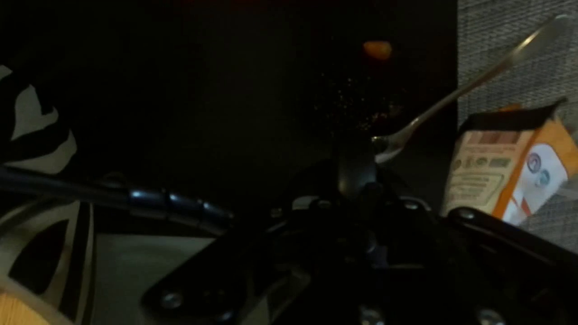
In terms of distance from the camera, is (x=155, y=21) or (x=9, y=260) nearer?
(x=9, y=260)

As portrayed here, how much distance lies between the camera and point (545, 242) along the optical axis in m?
0.110

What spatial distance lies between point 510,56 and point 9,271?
299 mm

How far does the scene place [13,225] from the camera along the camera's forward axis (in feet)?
0.493

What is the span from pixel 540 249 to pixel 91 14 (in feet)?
0.875

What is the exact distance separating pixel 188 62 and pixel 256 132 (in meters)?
0.075

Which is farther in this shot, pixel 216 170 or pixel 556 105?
pixel 216 170

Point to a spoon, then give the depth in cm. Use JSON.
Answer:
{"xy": [452, 95], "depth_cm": 23.8}

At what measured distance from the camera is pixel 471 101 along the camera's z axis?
242 millimetres

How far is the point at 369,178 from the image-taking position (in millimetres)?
149

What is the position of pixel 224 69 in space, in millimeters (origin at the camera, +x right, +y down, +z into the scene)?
(-47, -68, 236)

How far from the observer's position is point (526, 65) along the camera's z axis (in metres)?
0.221

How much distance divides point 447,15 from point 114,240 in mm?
402

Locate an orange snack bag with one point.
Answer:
(488,171)

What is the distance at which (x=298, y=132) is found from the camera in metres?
0.272

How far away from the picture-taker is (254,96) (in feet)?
0.824

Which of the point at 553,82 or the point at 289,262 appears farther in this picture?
the point at 553,82

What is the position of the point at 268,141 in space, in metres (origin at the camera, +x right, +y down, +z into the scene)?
(-0.019, -0.019, 0.281)

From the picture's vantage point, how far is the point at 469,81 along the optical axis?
0.758ft
